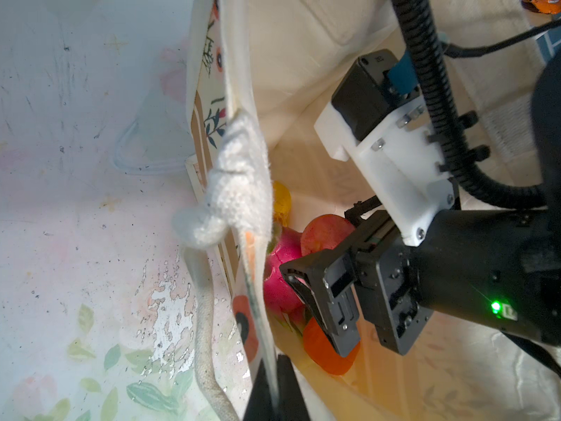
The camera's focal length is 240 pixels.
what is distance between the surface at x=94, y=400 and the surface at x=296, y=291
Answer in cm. 27.4cm
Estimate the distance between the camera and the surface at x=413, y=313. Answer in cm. 13.8cm
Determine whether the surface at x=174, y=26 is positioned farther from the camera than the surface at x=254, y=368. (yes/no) yes
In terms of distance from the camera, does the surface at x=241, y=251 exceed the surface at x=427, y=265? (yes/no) no
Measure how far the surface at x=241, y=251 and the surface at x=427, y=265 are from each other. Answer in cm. 10.4cm
